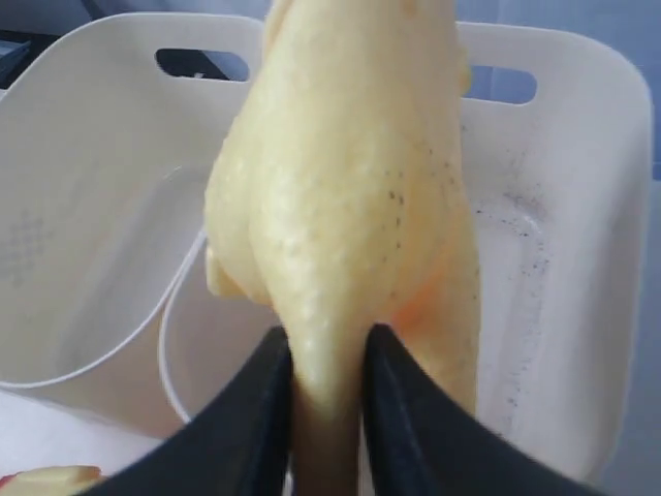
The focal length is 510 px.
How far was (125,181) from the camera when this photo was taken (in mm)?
422

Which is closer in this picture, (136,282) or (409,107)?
(409,107)

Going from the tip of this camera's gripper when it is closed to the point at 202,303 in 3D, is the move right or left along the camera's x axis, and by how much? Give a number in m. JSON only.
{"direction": "left", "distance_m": 0.057}

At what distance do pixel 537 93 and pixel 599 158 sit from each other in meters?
0.055

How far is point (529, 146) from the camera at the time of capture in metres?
0.335

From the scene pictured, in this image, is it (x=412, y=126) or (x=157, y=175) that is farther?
(x=157, y=175)

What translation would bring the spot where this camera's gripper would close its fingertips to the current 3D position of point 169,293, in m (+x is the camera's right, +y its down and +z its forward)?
(-0.068, -0.003, 0.100)

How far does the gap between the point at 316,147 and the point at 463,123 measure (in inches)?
10.32

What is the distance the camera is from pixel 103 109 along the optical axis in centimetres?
39.0

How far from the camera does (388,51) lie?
0.115 meters

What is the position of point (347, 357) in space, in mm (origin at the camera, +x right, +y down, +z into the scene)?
(4, 25, 97)

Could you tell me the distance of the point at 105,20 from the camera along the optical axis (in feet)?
1.177

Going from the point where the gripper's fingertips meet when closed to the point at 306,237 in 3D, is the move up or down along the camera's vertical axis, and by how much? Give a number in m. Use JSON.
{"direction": "up", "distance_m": 0.030}

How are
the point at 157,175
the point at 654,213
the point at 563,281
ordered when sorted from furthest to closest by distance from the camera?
1. the point at 157,175
2. the point at 654,213
3. the point at 563,281

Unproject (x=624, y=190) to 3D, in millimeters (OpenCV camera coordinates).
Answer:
(131, -16, 229)

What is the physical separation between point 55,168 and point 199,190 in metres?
0.113

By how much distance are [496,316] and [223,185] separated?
26.4 centimetres

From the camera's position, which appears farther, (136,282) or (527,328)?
(136,282)

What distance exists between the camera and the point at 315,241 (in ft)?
0.322

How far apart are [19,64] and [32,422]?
0.816m

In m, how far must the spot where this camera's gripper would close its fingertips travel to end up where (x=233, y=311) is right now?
0.142

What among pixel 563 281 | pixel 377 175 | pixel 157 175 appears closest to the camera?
pixel 377 175

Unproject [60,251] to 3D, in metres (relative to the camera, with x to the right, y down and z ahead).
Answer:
(-0.196, 0.018, 0.375)

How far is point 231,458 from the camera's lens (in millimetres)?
67

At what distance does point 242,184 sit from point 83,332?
12.66 inches

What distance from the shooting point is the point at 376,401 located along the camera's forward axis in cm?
9.2

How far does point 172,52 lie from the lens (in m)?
0.376
